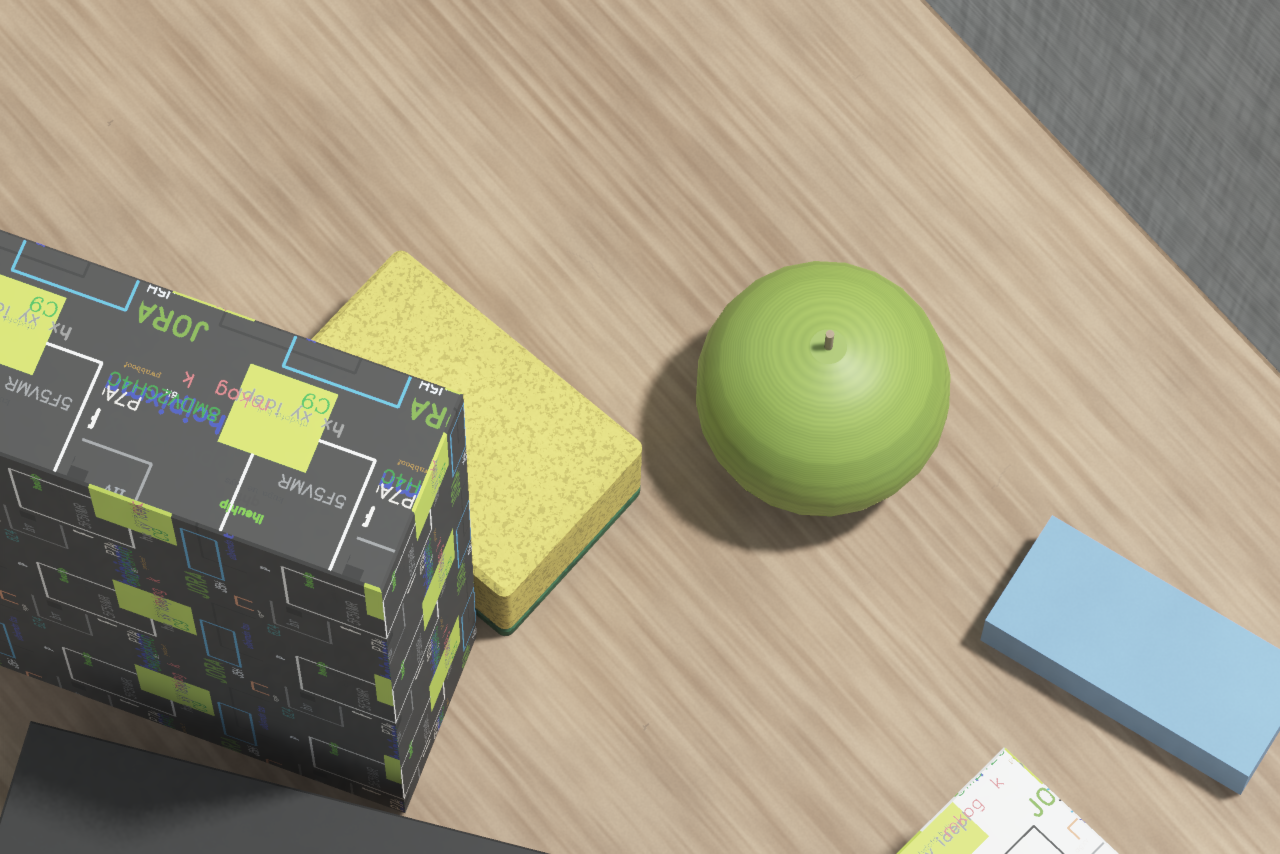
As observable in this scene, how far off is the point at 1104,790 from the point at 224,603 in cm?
29.1

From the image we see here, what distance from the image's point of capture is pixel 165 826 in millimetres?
1473

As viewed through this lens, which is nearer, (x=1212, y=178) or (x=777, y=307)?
(x=777, y=307)

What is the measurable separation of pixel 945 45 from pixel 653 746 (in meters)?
0.245

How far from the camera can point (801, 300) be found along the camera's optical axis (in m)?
1.508

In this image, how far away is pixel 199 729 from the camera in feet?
4.985

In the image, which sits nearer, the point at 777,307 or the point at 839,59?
the point at 777,307

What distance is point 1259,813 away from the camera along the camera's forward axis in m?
1.526

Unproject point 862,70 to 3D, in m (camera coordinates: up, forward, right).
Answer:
(0.111, 1.607, 0.069)

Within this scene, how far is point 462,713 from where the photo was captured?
153.3cm

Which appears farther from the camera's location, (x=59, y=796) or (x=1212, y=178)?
(x=1212, y=178)

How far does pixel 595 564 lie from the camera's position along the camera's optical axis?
155.0 centimetres

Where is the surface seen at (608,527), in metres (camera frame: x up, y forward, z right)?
(-0.030, 1.551, -0.009)

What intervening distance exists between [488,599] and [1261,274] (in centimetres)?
65.5

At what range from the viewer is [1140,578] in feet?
5.020

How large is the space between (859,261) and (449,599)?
203 millimetres

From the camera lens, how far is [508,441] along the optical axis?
1.520 meters

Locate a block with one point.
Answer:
(1141, 653)
